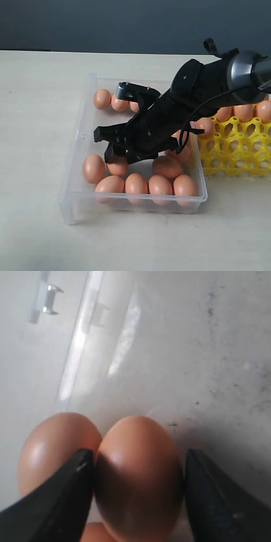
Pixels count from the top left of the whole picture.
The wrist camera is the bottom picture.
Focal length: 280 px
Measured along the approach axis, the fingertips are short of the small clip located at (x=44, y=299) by 3.7 inches.
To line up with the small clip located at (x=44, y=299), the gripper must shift left.
